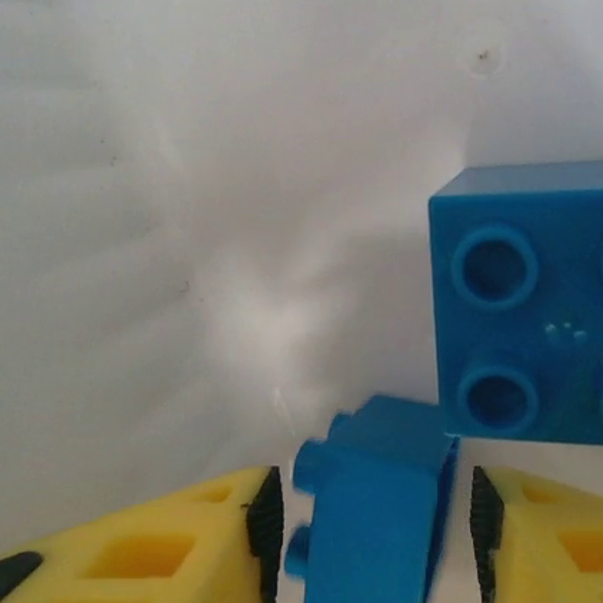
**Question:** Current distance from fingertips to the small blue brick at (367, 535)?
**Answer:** approx. 0.007m

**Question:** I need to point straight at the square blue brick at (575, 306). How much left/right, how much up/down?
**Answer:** 0.022m to the right, 0.042m up

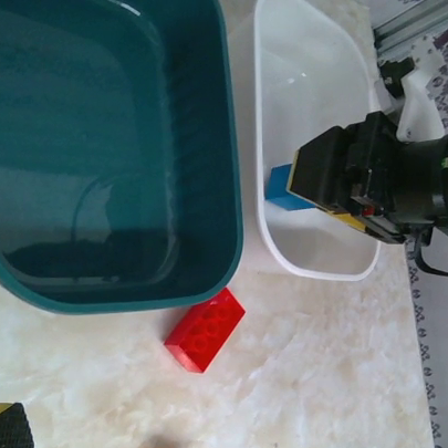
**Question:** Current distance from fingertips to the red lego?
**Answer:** approx. 0.235m

